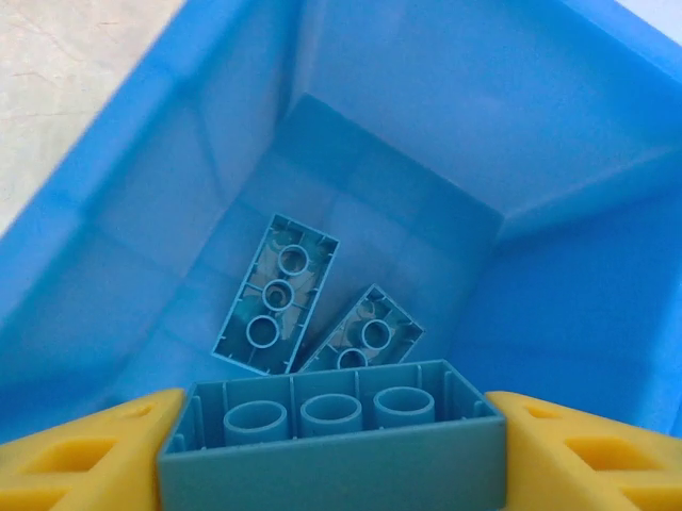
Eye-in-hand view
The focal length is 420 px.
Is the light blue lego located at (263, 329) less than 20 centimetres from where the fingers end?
Yes
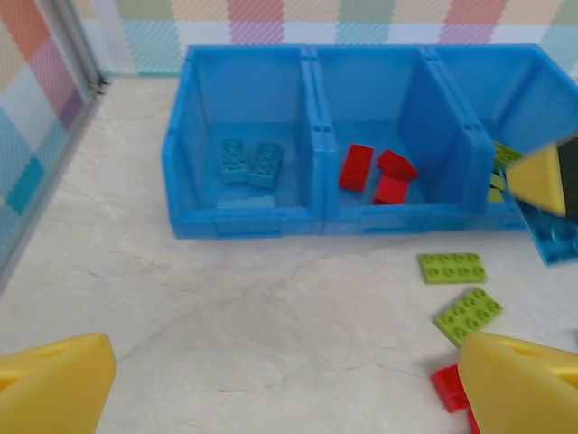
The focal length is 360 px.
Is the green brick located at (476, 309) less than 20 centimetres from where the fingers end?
No
